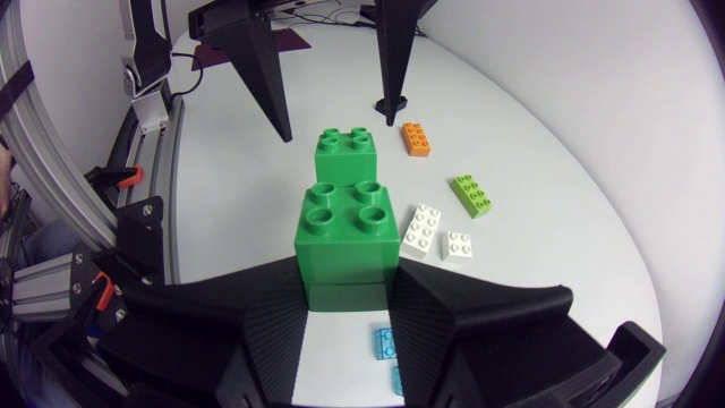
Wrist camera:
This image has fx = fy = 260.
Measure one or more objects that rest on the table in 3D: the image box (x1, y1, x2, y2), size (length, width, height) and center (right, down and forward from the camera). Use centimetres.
- white toy brick: [442, 232, 472, 263], [3.3, 3.2, 2.2], [11.1, 5.5, 29.4] cm
- lime green toy brick: [451, 175, 492, 219], [6.4, 3.2, 2.2], [15.5, -0.8, 34.9] cm

